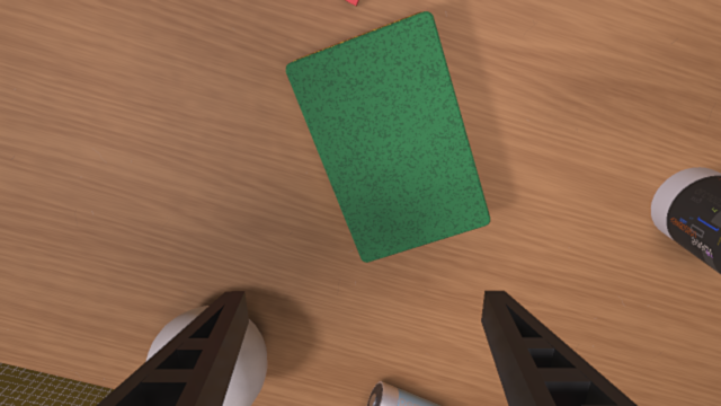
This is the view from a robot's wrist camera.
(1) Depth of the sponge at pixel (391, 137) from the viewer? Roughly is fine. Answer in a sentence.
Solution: The sponge at pixel (391, 137) appears at a camera distance of 23 centimeters.
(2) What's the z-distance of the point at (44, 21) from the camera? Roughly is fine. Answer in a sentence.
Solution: The depth of the point at (44, 21) is 24 centimeters.
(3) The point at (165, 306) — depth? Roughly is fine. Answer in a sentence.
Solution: The point at (165, 306) has a depth from the camera of 30 centimeters.
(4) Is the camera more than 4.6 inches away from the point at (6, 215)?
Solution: Yes
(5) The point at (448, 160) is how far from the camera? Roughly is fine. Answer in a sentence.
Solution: From where the picture was taken, the point at (448, 160) is about 23 centimeters away.
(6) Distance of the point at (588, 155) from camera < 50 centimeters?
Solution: Yes
